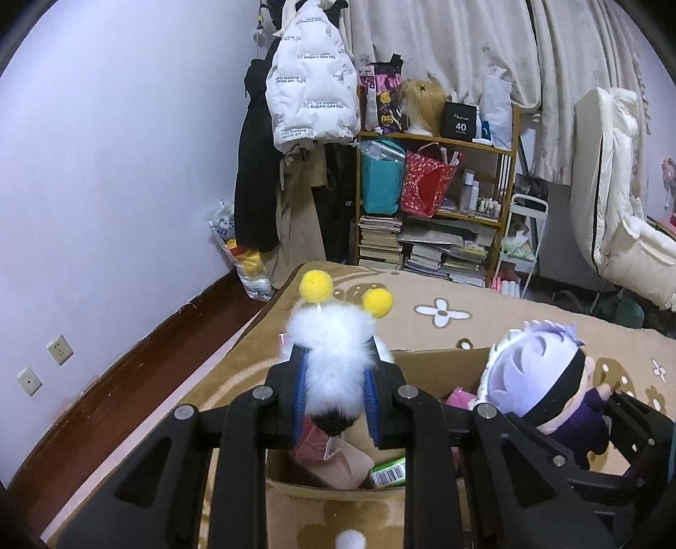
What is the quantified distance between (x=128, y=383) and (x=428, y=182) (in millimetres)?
1484

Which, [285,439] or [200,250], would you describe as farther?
[200,250]

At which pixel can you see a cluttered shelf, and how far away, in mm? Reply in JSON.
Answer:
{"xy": [435, 203], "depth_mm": 985}

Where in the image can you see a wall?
(106,190)

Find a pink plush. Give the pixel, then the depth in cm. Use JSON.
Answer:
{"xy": [459, 397], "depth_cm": 26.7}

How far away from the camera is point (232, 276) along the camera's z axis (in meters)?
1.31

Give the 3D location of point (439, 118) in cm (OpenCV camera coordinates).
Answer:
(44.6, -66.4, 89.2)

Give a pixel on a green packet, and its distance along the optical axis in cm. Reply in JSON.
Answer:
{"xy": [389, 467], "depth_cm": 20.1}

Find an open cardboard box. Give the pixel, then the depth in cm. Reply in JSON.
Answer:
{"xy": [427, 361], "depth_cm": 26.5}

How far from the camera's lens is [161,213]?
2.781ft

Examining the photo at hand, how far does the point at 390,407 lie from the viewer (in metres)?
0.07

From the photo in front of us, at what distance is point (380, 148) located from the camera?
0.97m

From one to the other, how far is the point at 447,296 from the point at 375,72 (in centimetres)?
87.8

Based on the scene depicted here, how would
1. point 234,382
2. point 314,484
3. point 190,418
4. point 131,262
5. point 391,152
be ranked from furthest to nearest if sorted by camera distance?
1. point 391,152
2. point 131,262
3. point 234,382
4. point 314,484
5. point 190,418

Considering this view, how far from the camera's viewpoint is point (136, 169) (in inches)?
27.27

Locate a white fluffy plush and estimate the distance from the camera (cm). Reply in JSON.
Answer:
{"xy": [332, 342], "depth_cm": 10.5}

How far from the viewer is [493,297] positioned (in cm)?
52.3

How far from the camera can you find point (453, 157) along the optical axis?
2.832 ft

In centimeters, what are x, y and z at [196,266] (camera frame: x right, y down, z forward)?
(-63.7, -4.4, 108.4)

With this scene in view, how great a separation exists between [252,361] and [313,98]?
77.8 cm

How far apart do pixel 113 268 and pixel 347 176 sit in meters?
1.09

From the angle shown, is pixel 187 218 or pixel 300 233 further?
pixel 300 233

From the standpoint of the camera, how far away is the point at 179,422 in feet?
0.20
